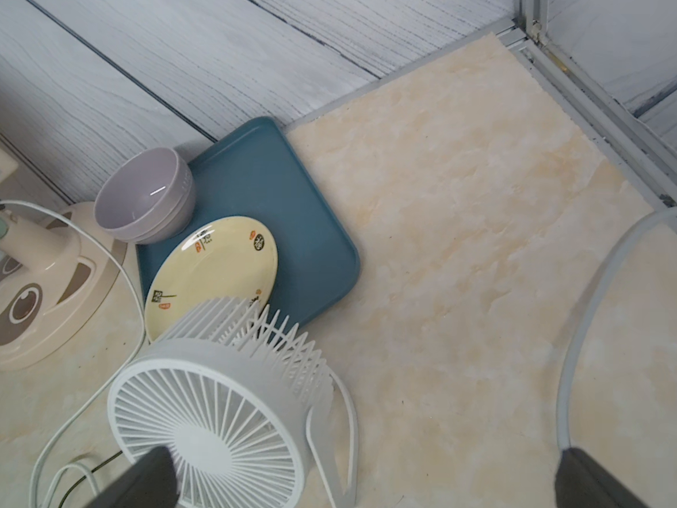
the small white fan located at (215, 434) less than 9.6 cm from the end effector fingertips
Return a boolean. false
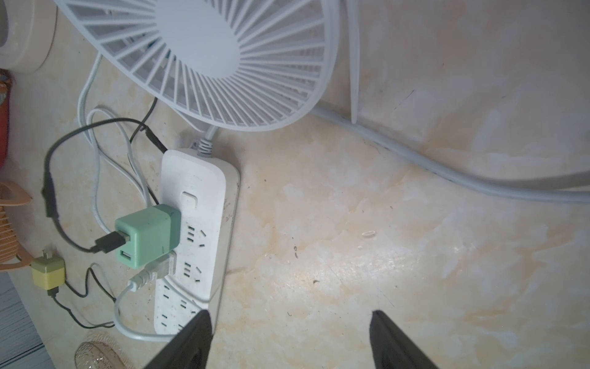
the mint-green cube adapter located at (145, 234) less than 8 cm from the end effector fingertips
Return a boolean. false
